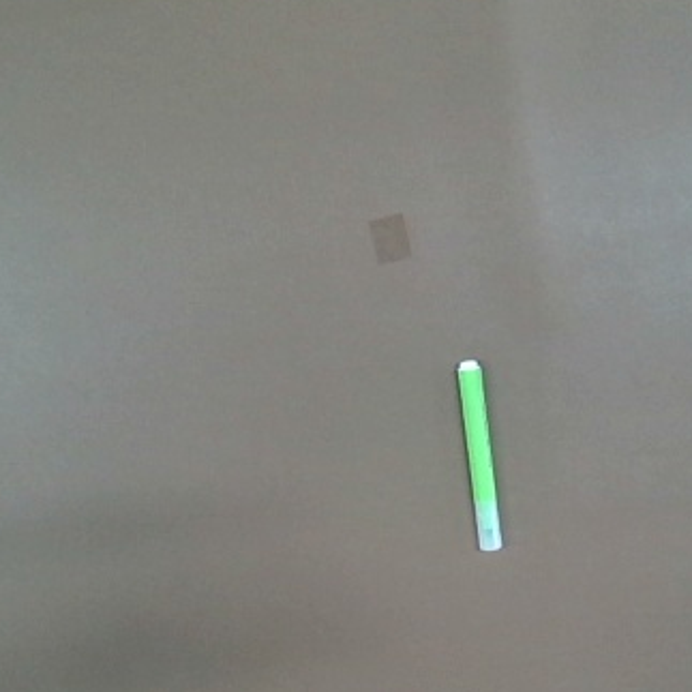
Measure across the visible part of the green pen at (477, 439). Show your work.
Real size ≈ 13.4 cm
Opposite edges: (468, 360), (491, 550)
Apparent size = sqrt((491 - 468)^2 + (550 - 360)^2) = 191 px
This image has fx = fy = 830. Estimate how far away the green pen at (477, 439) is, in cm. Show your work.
Distance from the camera = focal length * real size / apparent size = 830 * 13.4 / 191 = 58.2 cm
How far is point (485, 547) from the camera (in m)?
0.589
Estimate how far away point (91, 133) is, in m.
0.551
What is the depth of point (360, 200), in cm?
55.8
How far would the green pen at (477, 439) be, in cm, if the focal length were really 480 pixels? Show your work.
Distance from the camera = focal length * real size / apparent size = 480 * 13.4 / 191 = 33.7 cm
